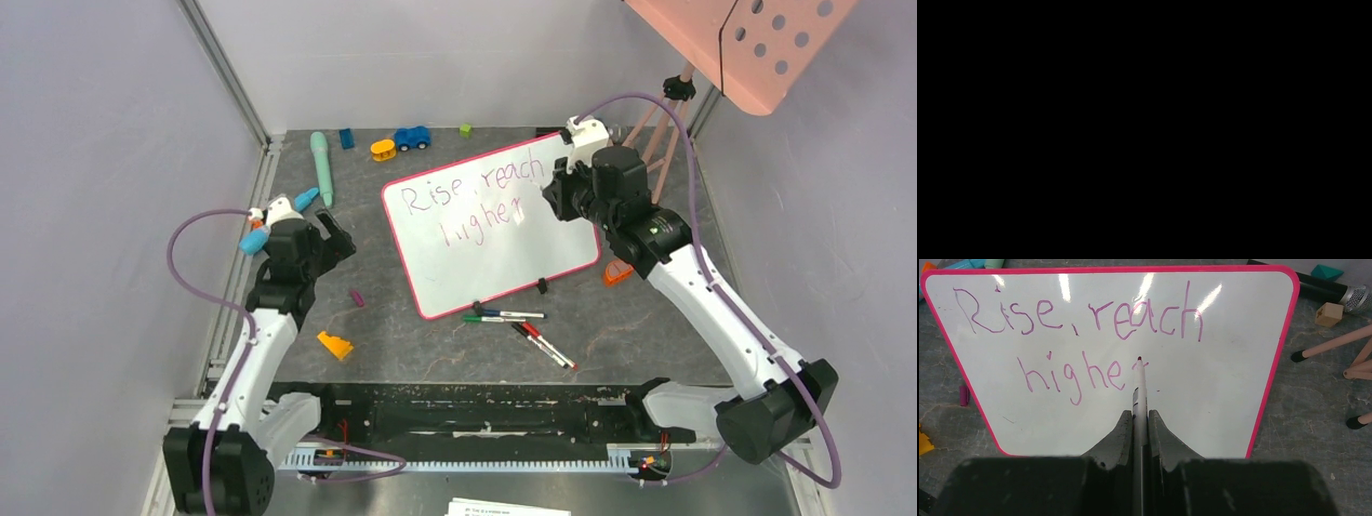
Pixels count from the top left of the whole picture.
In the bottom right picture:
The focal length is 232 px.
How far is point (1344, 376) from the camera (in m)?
0.408
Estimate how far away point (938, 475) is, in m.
0.431
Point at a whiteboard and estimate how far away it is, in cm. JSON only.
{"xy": [1218, 366], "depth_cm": 27.5}
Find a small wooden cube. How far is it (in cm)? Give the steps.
Position in the image: (1329, 314)
Opposite edges: (1326, 326), (1331, 303)
Apparent size = sqrt((1331 - 1326)^2 + (326 - 303)^2) = 24 px
Real size ≈ 4.2 cm
Depth = focal length * real size / apparent size = 232 * 4.2 / 24 = 40.6 cm
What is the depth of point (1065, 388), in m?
0.319
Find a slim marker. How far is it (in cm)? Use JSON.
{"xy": [1139, 382], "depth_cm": 16.6}
